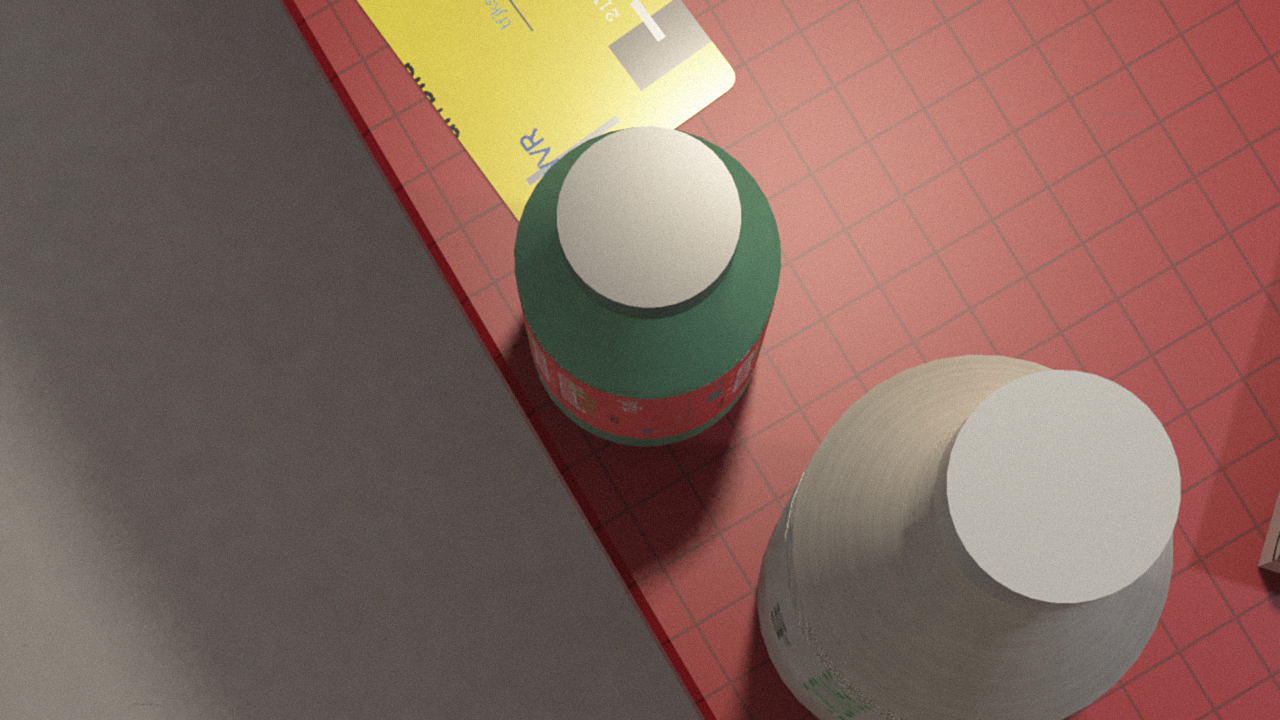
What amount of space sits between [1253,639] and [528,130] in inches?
7.05

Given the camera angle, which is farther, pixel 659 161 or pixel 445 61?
pixel 445 61

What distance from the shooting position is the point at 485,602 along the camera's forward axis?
49.59 inches

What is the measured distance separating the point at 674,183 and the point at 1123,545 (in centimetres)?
13.4

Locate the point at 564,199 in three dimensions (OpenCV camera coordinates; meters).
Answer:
(-0.012, -0.026, 0.510)

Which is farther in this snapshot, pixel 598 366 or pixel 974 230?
pixel 974 230

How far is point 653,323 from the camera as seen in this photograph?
0.526m

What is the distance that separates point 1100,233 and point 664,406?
11.9cm

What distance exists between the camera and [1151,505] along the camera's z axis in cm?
40.1

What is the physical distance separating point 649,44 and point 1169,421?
0.131m

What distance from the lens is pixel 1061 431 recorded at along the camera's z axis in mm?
402

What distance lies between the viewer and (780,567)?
53.1 centimetres

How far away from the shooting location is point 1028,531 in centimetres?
40.0

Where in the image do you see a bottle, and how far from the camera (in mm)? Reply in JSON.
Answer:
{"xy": [646, 283], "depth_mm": 508}

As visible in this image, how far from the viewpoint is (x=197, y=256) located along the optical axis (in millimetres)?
1278

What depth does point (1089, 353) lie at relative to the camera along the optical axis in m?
0.637

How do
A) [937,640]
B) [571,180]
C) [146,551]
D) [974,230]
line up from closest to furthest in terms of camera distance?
[937,640]
[571,180]
[974,230]
[146,551]

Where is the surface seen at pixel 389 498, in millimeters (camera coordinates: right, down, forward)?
(-101, 56, 1265)
